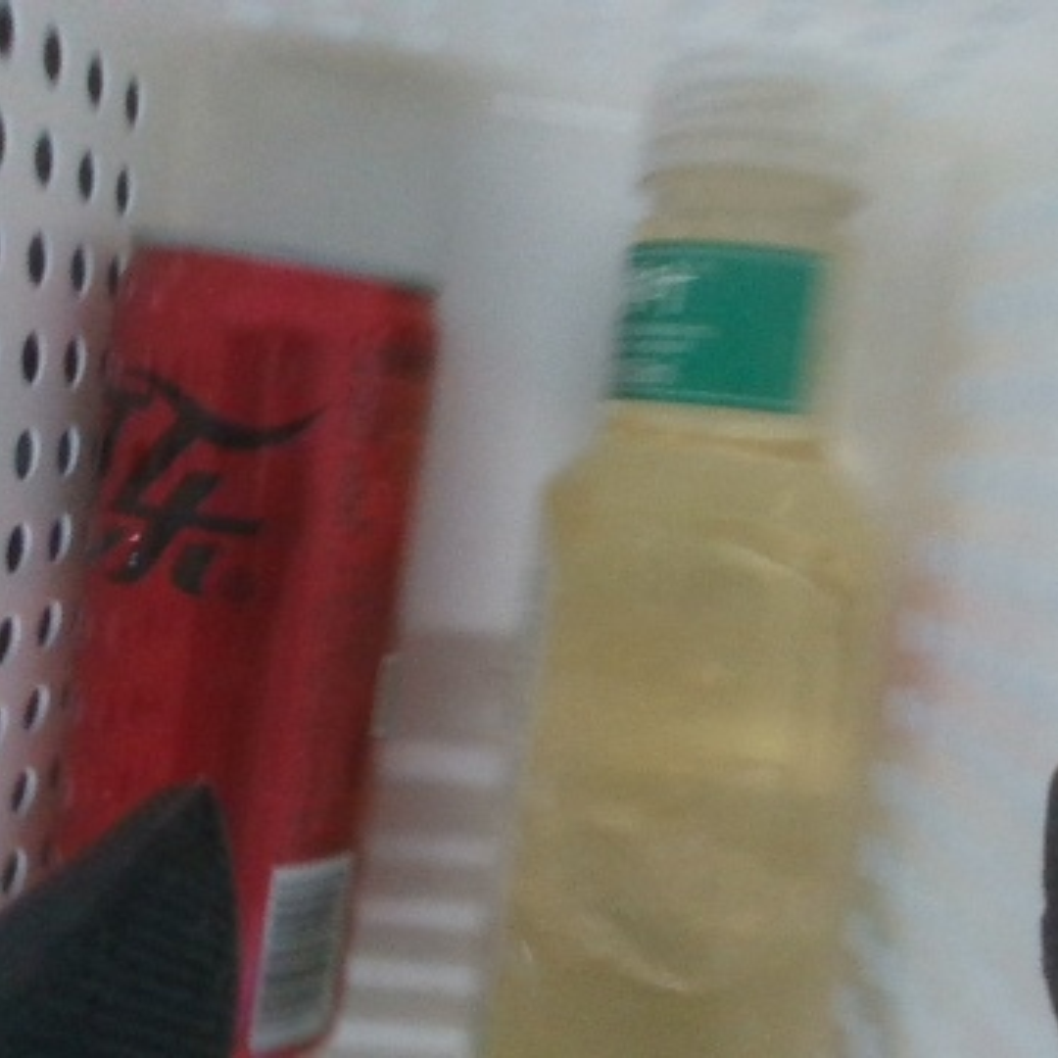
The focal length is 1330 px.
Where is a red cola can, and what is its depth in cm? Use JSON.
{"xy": [242, 630], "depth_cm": 23.0}
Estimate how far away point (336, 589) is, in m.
0.232
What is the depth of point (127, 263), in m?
0.247
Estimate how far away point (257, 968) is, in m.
0.234
